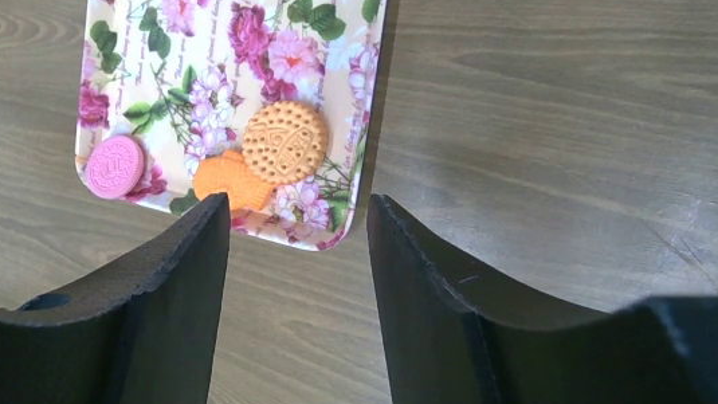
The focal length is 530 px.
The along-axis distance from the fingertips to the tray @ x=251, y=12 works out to 18.4 cm.
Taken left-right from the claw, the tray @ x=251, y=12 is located 2.6 cm to the left.
